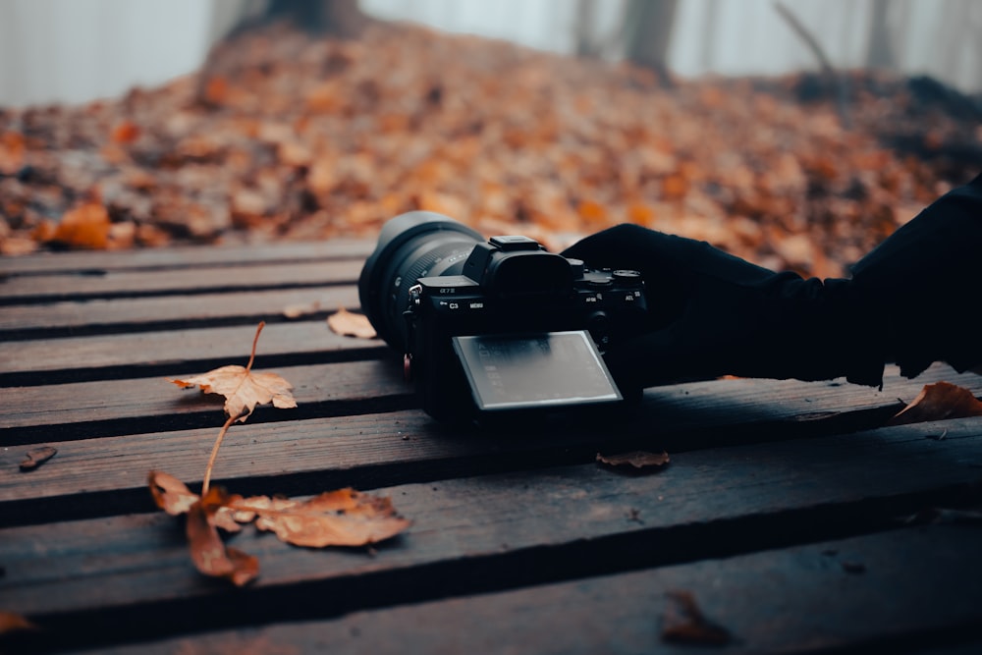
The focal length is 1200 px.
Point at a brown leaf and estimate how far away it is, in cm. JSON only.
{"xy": [328, 518], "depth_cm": 54.6}
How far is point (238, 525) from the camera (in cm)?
54.6
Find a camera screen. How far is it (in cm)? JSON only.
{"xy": [534, 370], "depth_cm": 61.7}
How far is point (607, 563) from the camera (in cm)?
55.1
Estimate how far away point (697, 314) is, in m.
0.66
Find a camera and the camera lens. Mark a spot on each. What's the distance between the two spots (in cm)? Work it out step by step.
Camera: at (496, 317), depth ~ 62.9 cm
Camera lens: at (409, 264), depth ~ 71.8 cm
Offset across the image ~ 6.1 cm
Depth offset = 71.8 - 62.9 = 8.9 cm
Straight-line distance = sqrt(offset across the image**2 + depth offset**2) = sqrt(6.1**2 + 8.9**2) = 10.8 cm
